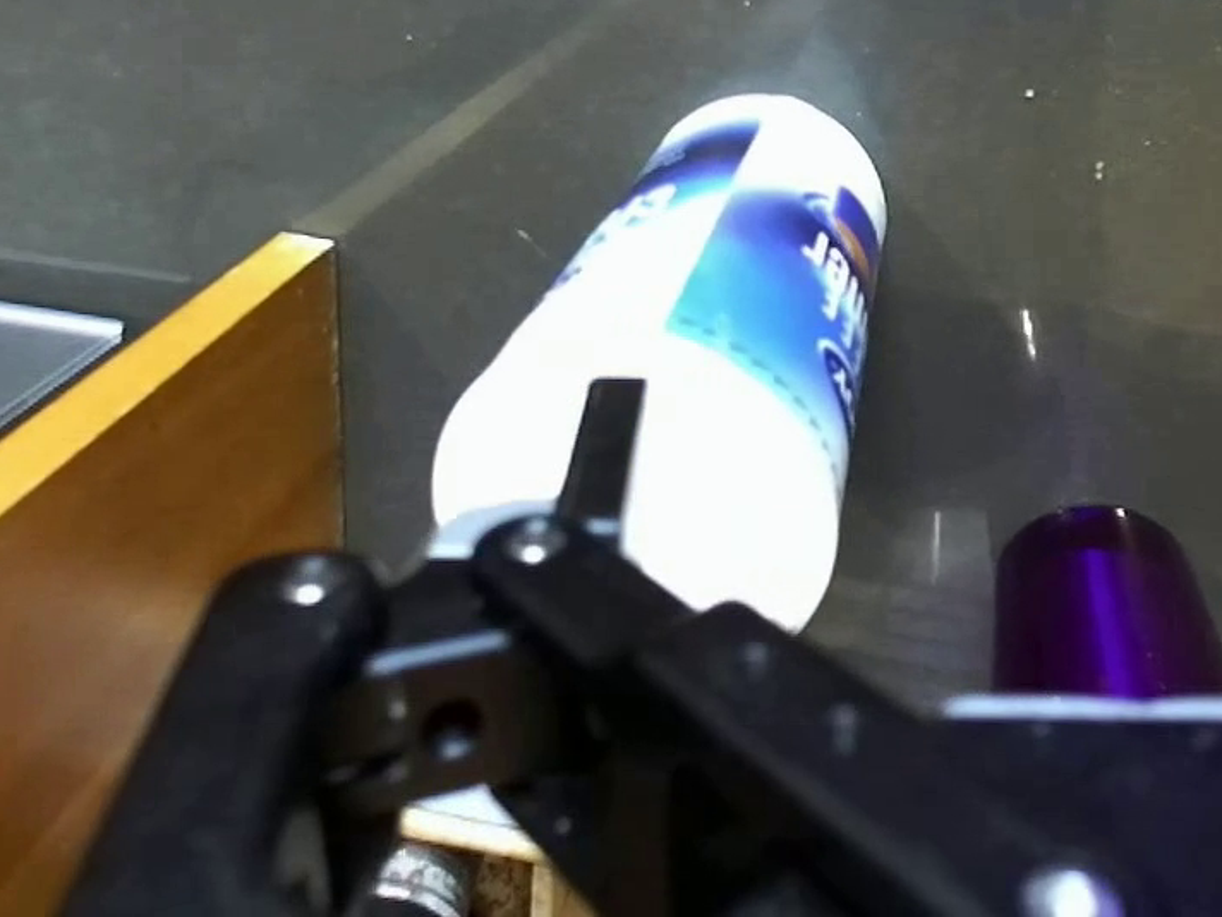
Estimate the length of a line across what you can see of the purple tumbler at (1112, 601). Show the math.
True size ~ 6.4 cm
Endpoints: (994, 601), (1203, 601)
Size in the image = 1203 - 994 = 209 px
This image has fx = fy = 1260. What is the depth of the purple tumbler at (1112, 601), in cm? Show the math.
Depth = focal length * true size / size in the image = 1260 * 6.4 / 209 = 38.6 cm
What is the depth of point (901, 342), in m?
0.41
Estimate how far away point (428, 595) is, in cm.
11.6
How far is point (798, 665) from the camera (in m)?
0.09
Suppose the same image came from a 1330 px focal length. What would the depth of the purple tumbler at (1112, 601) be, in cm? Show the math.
Depth = focal length * true size / size in the image = 1330 * 6.4 / 209 = 40.7 cm
